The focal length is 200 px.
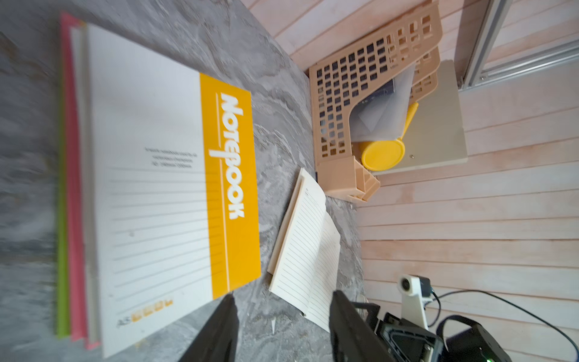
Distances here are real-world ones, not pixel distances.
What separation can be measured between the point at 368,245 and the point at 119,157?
2.598ft

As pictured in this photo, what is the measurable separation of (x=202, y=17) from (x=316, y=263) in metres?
0.41

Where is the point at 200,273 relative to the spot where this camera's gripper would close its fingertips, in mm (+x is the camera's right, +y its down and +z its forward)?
(-72, 21, 79)

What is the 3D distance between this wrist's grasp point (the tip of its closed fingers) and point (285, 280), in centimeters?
24.2

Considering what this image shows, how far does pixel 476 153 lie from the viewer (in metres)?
0.62

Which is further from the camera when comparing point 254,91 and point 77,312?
point 254,91

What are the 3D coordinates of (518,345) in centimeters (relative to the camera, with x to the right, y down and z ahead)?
(62.5, 39.8, 53.6)

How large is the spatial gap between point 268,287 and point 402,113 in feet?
1.29

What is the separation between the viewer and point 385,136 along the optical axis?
427 mm

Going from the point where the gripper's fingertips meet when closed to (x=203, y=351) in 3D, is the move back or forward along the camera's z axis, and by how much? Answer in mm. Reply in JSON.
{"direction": "back", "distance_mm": 33}

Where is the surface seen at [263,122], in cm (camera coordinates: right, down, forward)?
(-3.6, -9.8, 34.0)

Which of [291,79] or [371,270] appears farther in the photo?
[371,270]

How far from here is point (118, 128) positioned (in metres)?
0.14

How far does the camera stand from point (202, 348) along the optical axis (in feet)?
0.21

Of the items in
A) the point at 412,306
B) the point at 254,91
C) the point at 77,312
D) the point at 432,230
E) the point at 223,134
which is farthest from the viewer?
the point at 432,230

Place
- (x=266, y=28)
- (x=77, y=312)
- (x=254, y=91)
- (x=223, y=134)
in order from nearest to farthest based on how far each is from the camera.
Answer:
(x=77, y=312)
(x=223, y=134)
(x=254, y=91)
(x=266, y=28)

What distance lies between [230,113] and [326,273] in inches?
15.35

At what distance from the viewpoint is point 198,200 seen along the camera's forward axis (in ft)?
0.59

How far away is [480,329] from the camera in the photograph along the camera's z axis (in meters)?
0.34

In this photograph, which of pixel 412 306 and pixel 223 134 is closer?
pixel 223 134

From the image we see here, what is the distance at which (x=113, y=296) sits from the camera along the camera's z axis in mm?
127

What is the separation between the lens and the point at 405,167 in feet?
1.78

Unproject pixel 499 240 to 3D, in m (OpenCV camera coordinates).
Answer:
(0.613, 0.146, 0.574)

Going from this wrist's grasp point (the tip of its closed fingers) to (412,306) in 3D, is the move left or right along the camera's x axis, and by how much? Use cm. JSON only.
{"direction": "right", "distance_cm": 23.5}

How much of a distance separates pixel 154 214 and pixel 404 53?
0.50 metres

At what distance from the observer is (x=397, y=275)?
702 mm

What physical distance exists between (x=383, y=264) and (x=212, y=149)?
0.74 metres
